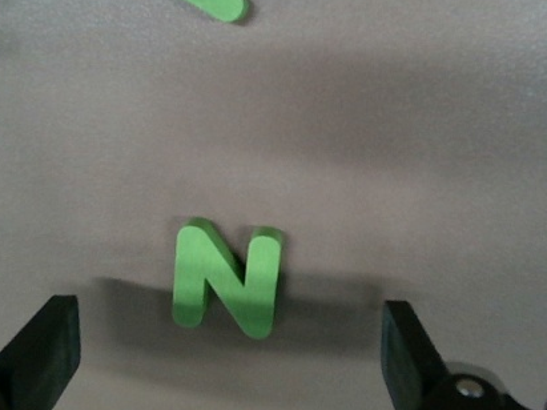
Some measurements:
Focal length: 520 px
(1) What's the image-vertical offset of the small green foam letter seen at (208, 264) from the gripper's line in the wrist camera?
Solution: Up 2.5 centimetres
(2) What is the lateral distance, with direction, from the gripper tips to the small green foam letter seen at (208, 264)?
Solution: Left 0.5 centimetres
